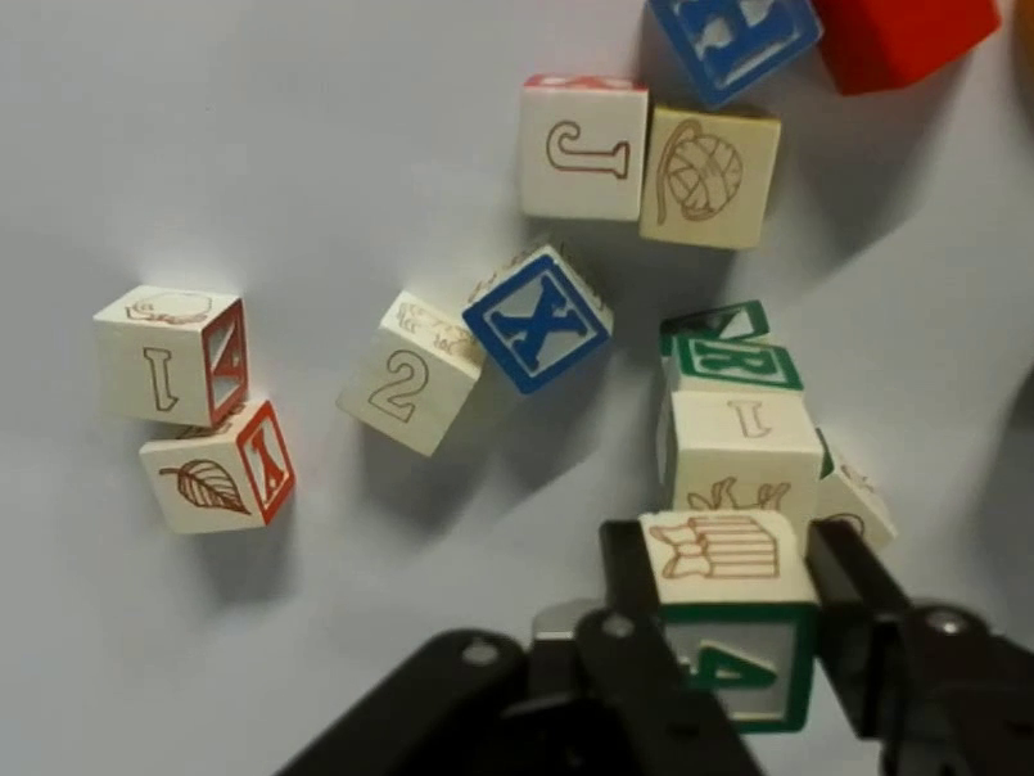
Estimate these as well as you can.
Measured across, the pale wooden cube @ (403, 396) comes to 2.8 cm.
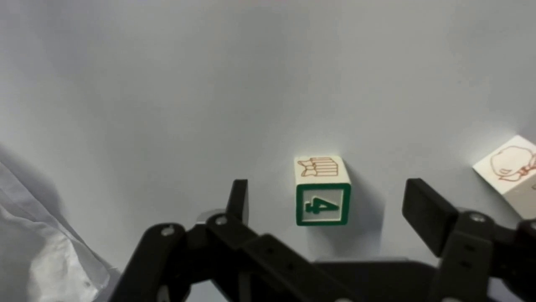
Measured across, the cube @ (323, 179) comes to 2.9 cm.
